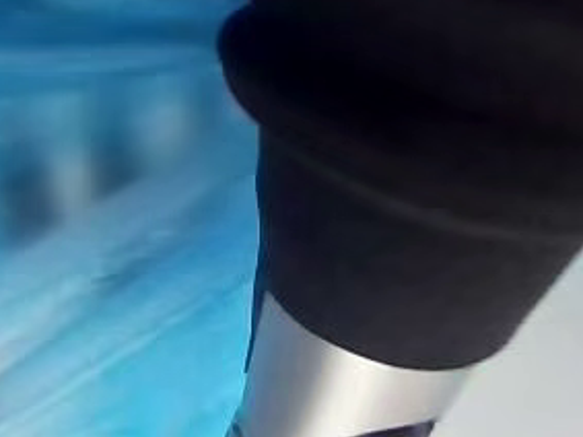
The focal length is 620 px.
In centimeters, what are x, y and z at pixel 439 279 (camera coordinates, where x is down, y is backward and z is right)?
(0.9, -10.0, 2.3)

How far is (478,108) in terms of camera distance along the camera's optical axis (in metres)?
0.072

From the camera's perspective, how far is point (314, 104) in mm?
75

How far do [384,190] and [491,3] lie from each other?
0.027m

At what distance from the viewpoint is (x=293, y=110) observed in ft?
0.251

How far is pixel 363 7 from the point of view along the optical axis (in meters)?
0.065

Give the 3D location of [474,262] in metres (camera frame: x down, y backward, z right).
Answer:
(0.007, -0.099, 0.028)

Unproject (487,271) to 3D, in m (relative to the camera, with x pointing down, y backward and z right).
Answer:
(0.008, -0.102, 0.031)

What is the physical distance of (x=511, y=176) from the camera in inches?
3.05

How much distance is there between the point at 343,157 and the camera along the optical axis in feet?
0.253

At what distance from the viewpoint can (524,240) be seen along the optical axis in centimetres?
9.6

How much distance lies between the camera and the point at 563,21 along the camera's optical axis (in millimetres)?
61

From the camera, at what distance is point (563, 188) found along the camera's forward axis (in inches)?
3.58
